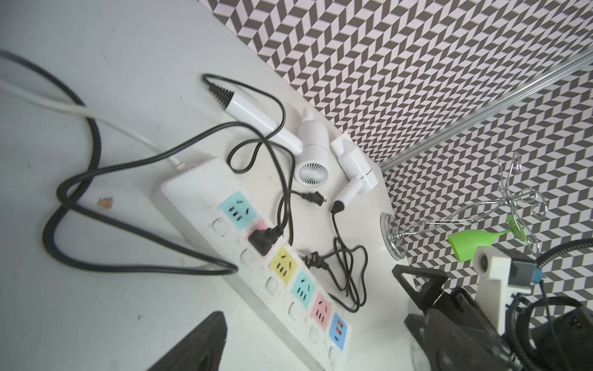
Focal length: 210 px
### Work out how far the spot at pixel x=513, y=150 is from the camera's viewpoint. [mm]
683

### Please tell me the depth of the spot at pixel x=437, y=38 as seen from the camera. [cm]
51.8

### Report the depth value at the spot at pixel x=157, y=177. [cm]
21.9

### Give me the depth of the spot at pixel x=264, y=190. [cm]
33.5

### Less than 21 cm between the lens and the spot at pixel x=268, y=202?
No.

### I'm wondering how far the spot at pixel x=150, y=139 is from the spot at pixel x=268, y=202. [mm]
167

